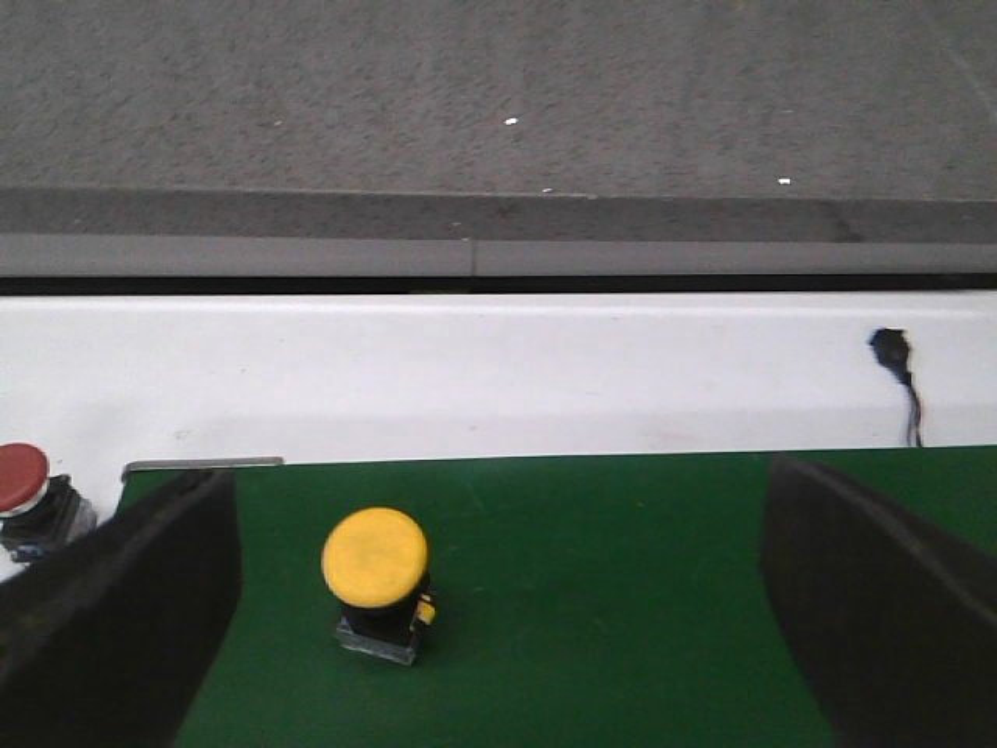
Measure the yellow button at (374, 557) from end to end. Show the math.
Real size ≈ 3.8 cm
Opposite edges: (323, 557), (427, 557)
Size in pixels = 427 − 323 = 104 px
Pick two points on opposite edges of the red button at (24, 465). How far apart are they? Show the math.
Real size ≈ 2.9 cm
Opposite edges: (24, 444), (24, 502)
Size in pixels = 502 − 444 = 58 px
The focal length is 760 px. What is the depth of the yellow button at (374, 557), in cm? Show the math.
Distance = focal length × real size / size in pixels = 760 × 3.8 / 104 = 27.8 cm
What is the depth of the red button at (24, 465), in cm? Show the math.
Distance = focal length × real size / size in pixels = 760 × 2.9 / 58 = 38.0 cm
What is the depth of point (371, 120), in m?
0.530
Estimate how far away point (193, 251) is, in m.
0.529
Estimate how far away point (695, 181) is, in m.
0.500
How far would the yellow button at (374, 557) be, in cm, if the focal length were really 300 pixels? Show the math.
Distance = focal length × real size / size in pixels = 300 × 3.8 / 104 = 11.0 cm
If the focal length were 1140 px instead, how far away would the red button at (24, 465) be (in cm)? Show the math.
Distance = focal length × real size / size in pixels = 1140 × 2.9 / 58 = 57.0 cm
